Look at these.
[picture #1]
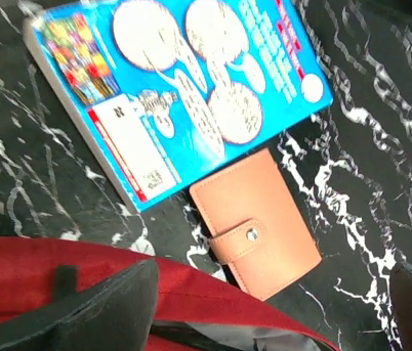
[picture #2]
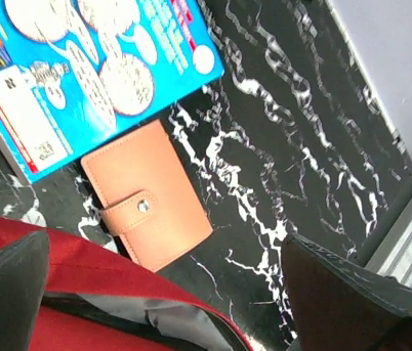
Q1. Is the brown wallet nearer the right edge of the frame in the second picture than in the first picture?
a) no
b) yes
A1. a

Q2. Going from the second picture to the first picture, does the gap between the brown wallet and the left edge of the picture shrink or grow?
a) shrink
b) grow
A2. b

